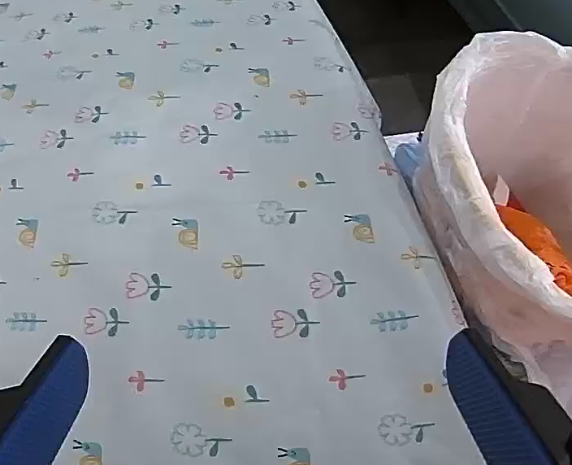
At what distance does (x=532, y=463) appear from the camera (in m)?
0.07

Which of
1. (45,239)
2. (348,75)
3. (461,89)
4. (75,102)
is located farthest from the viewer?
(348,75)

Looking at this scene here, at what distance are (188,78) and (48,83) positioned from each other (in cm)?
11.0

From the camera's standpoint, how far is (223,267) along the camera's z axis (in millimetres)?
266

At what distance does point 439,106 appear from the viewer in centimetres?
29.0

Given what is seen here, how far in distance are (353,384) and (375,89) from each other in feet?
2.74

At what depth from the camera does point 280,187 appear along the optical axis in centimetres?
29.6

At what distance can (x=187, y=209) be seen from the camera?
28.4cm

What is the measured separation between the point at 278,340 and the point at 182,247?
74mm

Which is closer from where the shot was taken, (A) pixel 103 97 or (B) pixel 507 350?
(B) pixel 507 350

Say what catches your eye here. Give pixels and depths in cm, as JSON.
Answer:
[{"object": "flower-print tablecloth", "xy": [100, 197], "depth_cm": 28.5}, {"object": "orange wrapping", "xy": [539, 237], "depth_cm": 39.1}]

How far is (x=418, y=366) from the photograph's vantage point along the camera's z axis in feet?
0.79

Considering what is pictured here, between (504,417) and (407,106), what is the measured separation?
3.080 feet

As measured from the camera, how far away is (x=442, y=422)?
8.93 inches

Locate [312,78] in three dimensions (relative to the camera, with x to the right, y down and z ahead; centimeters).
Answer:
(1.9, -10.9, 34.4)

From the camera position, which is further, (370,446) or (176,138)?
(176,138)

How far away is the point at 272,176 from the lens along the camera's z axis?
0.30 meters

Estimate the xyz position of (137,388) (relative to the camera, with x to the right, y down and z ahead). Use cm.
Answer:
(-7.1, 7.7, 22.8)
